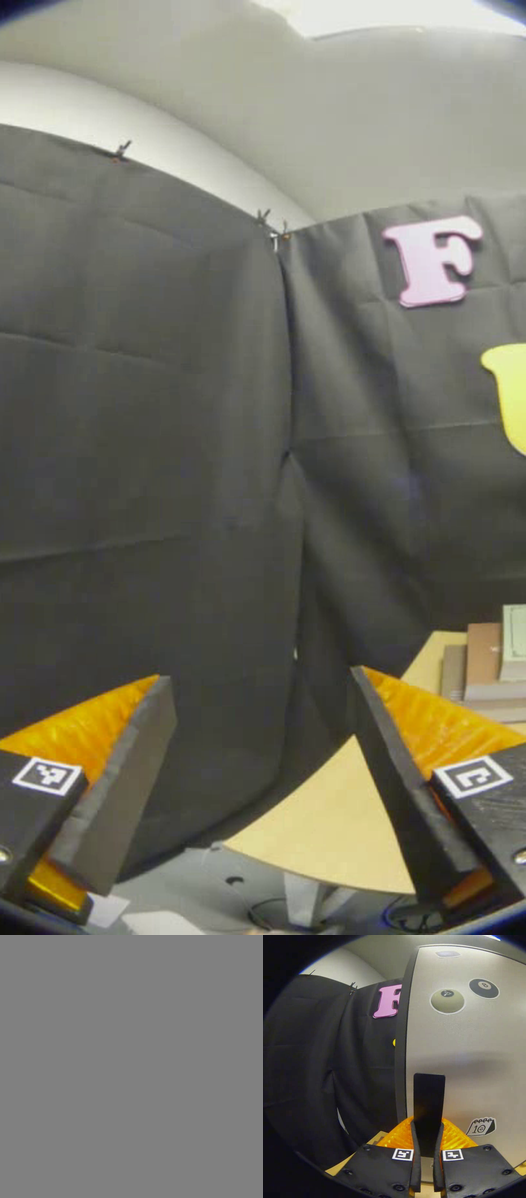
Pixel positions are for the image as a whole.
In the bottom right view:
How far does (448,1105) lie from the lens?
12.3 centimetres

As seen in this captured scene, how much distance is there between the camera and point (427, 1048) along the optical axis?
12.8 cm

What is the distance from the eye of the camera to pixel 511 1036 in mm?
78

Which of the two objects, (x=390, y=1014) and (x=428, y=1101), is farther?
(x=390, y=1014)

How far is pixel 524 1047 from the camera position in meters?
0.069

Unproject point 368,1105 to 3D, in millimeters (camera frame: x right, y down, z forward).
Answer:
(-193, 305, 764)

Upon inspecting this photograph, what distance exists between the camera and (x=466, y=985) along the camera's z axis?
9.7 cm

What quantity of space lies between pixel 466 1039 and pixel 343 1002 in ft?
3.826

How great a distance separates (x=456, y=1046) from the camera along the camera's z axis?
0.371 feet

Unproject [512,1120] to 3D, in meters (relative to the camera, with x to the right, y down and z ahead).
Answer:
(0.155, 0.089, 0.079)

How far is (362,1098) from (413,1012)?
0.763 m

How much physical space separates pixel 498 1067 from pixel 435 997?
0.129m

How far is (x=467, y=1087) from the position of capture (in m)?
0.111

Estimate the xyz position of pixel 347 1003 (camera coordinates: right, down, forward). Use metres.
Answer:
(-0.482, -0.644, 0.862)

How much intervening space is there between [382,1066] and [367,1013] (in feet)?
1.520

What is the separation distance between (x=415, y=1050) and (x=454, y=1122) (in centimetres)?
11.8

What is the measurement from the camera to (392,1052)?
696mm

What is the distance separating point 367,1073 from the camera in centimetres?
74.3

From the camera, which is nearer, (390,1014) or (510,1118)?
(510,1118)

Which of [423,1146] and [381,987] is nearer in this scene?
[423,1146]

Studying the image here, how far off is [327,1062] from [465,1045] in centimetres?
97.9
